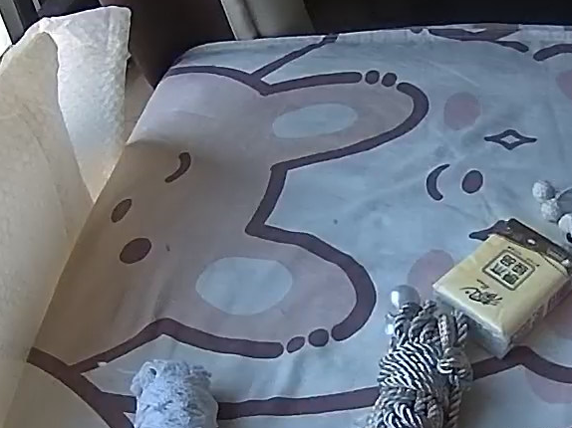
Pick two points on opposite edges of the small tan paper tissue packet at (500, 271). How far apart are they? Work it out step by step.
Physical size ≈ 5.6 cm
Opposite edges: (477, 248), (543, 314)
Size in the image = √((543 - 477)² + (314 - 248)²) = 93 px
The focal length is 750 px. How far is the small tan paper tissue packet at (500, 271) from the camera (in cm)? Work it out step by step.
Depth = focal length · physical size / size in the image = 750 · 5.6 / 93 = 45.2 cm
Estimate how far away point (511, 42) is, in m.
0.612
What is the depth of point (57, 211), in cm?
48.4
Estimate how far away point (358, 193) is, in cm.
51.4
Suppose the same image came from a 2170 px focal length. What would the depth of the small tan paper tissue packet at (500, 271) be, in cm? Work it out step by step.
Depth = focal length · physical size / size in the image = 2170 · 5.6 / 93 = 130.7 cm
